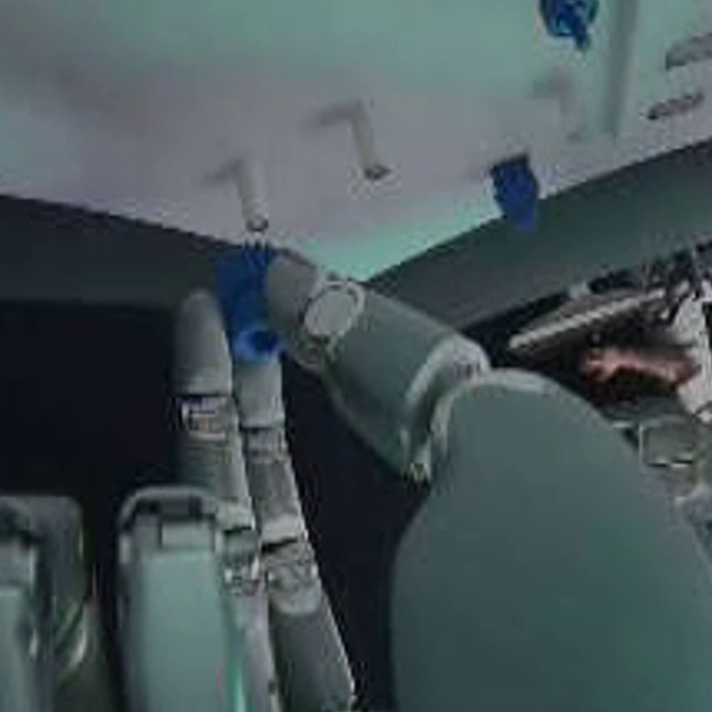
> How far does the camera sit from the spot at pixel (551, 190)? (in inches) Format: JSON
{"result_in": 9.4}
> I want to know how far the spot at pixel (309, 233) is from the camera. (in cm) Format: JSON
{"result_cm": 21.1}
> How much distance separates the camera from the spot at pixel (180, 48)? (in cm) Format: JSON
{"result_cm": 9.2}
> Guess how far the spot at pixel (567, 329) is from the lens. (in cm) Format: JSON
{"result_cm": 152.7}
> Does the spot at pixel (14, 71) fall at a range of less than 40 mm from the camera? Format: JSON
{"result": false}
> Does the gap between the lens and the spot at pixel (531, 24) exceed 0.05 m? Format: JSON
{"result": true}
